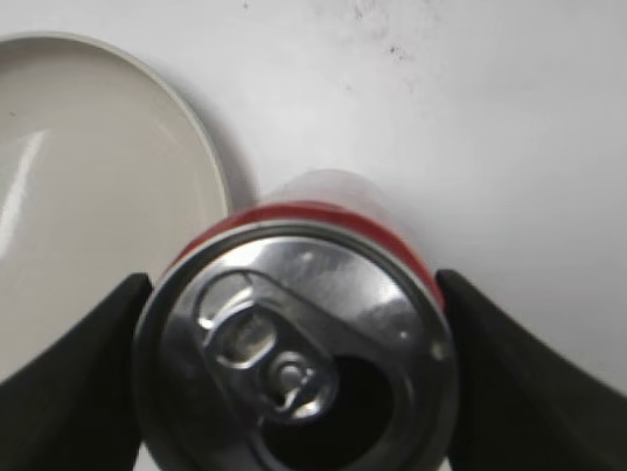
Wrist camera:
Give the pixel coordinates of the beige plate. x=42, y=196
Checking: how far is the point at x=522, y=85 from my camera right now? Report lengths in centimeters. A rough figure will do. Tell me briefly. Somewhere near 27 centimeters.
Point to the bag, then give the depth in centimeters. I don't see any bag in this image.
